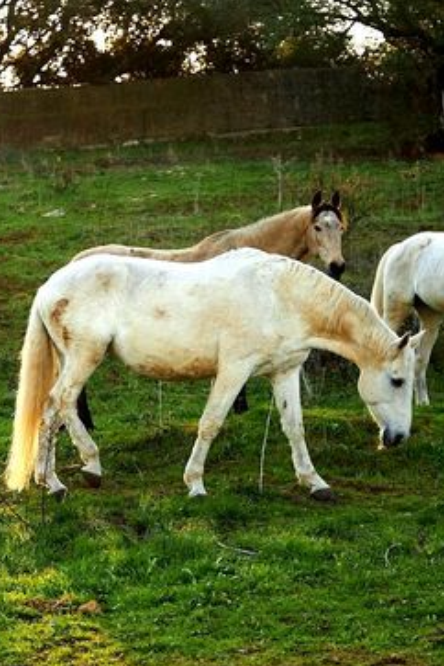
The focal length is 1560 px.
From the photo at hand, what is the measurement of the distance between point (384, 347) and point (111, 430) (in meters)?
3.25

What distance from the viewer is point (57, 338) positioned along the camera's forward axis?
455 inches

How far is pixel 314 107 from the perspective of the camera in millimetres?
33511

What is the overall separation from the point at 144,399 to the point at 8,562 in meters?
5.62

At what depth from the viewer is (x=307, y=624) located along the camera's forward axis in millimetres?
8106

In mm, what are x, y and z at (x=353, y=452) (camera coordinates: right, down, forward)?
(1042, 947, 12373)

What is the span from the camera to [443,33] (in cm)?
2960

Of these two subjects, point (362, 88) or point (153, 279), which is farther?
point (362, 88)

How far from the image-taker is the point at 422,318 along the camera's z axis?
51.1 ft

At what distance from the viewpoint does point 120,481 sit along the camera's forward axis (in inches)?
465

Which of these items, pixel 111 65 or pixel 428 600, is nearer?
pixel 428 600

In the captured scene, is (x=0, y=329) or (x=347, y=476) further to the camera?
(x=0, y=329)

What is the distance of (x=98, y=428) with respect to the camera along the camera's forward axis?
13.8 m

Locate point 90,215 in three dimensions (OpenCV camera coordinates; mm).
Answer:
(-1887, -1690, 22497)

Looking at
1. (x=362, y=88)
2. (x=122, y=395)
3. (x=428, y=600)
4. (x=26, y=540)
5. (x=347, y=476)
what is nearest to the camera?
(x=428, y=600)

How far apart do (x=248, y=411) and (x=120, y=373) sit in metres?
2.74

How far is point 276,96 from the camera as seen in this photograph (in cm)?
3359

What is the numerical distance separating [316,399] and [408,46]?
1754 centimetres

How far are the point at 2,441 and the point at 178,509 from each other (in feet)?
9.94

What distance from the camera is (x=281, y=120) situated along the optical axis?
110 ft

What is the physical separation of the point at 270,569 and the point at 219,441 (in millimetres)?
3723

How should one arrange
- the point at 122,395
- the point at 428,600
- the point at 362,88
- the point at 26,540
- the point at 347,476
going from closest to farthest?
the point at 428,600
the point at 26,540
the point at 347,476
the point at 122,395
the point at 362,88

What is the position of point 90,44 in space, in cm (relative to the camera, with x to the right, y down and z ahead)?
(-329, -723, 3922)
